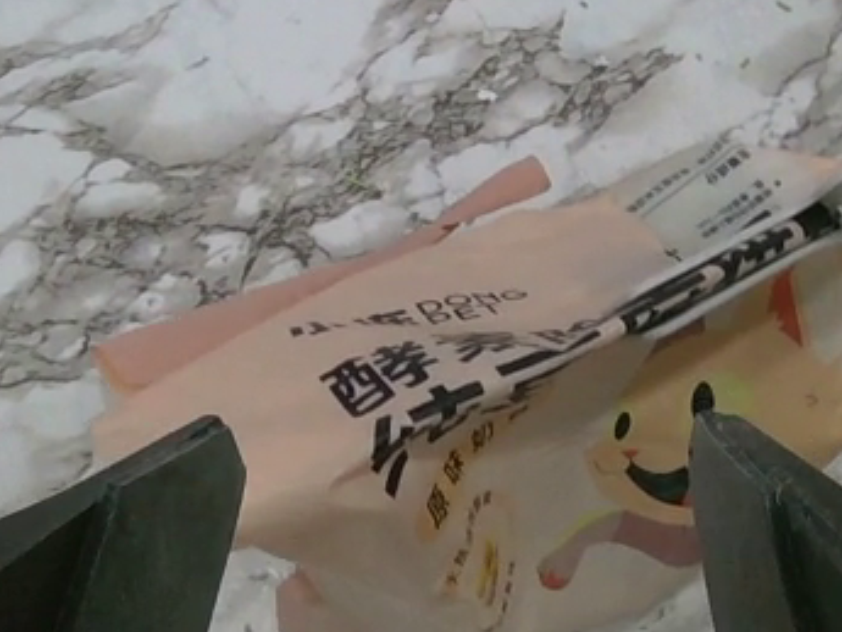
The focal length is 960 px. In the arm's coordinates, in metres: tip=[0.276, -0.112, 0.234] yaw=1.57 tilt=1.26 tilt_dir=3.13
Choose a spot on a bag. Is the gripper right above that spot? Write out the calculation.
Bag: pixel (464, 416)
Spot straight below the gripper: (462, 522)
Error right in the image ≈ 0.000 m
Error up in the image ≈ 0.021 m
Image right, in the arm's axes = (cos(yaw), sin(yaw)) = (cos(1.57), sin(1.57)) = (0.001, 1.000)
Image up, in the arm's axes = (-sin(yaw), cos(yaw)) = (-1.000, 0.001)
Move = error right × image right + error up × image up = 0.000 × (0.001, 1.000) + 0.021 × (-1.000, 0.001) = (-0.021, 0.000) m
New position = tip + move = (0.276, -0.112) + (-0.021, 0.000) = (0.255, -0.112) m
Length of the move = √((-0.021)² + 0.000²) = 0.021 m
Lined up (within 0.02 m)? 0.021 ≥ 0.02, so no
